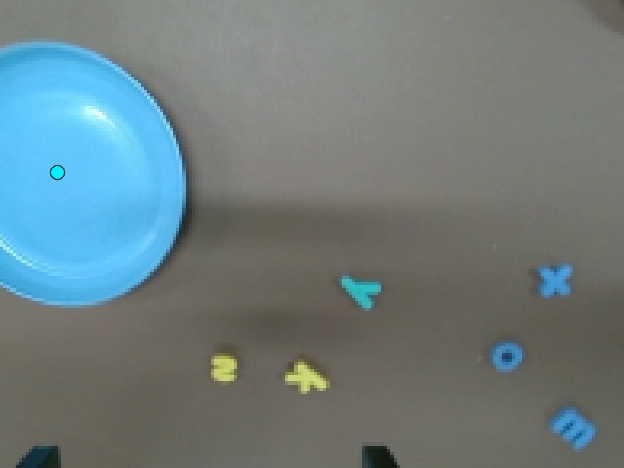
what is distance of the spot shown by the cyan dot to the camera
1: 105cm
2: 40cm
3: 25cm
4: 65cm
2
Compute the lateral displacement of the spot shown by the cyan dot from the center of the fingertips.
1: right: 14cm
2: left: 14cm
2
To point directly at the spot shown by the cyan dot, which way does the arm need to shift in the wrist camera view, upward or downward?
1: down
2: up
2
